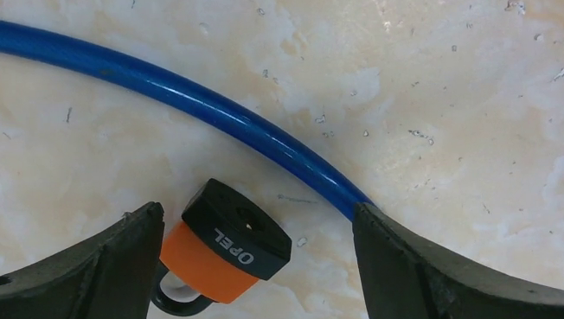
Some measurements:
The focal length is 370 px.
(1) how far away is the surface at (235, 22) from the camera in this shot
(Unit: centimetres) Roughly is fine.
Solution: 14 cm
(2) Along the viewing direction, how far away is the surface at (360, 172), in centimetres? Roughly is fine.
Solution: 16 cm
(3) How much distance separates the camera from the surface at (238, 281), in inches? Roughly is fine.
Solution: 6 in
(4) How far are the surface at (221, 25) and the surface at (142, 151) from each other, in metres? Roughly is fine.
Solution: 0.06 m
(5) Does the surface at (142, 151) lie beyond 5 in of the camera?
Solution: Yep
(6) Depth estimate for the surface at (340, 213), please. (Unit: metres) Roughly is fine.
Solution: 0.17 m
